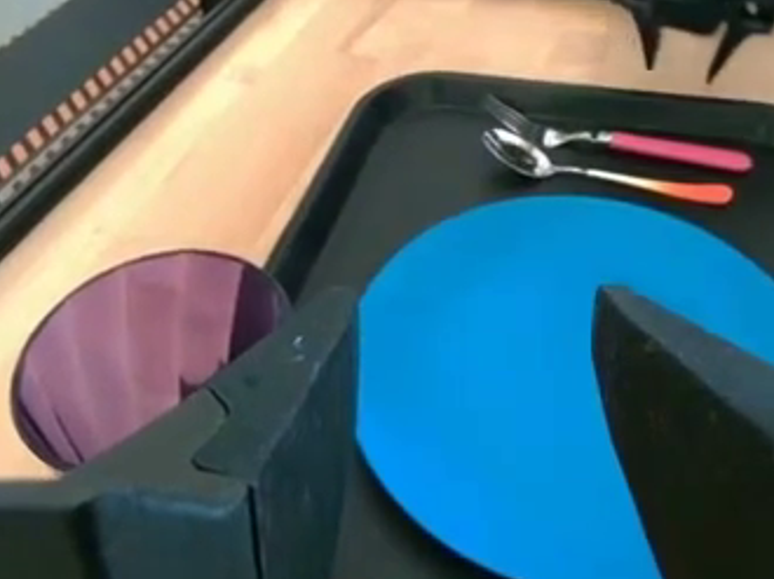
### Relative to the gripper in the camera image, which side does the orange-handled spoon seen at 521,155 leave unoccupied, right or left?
Left.

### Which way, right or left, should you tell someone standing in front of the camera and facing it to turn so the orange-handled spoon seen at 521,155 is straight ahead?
Left.

